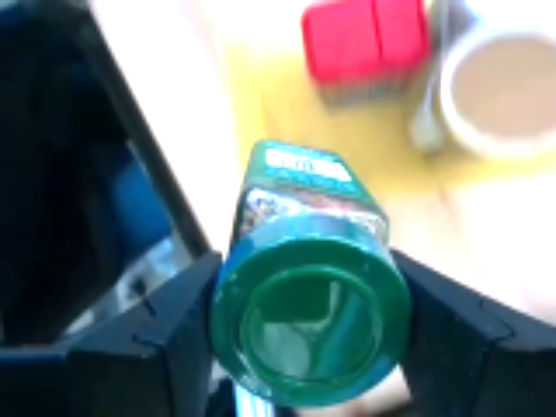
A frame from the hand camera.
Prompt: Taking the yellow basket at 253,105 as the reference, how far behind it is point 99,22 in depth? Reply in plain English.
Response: The additional distance from the camera to point 99,22, beyond the yellow basket at 253,105, is 4.3 centimeters.

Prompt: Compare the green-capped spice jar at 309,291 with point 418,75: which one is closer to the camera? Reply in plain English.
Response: The nearer to the camera, of the green-capped spice jar at 309,291 and point 418,75, is the green-capped spice jar at 309,291.

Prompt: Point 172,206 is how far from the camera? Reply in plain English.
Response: The estimated depth of point 172,206 from the camera is 32.5 centimeters.

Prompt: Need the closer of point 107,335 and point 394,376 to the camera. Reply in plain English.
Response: Between point 107,335 and point 394,376, the one more in the foreground is point 107,335.

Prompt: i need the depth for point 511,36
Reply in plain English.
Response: Relative to the camera, point 511,36 sits at a depth of 16.2 centimeters.

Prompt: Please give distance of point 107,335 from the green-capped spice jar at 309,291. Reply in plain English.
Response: As the crow flies, point 107,335 to the green-capped spice jar at 309,291 is 4.2 centimeters.

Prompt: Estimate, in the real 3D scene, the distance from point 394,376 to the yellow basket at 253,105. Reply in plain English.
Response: The distance of point 394,376 from the yellow basket at 253,105 is about 23.7 centimeters.

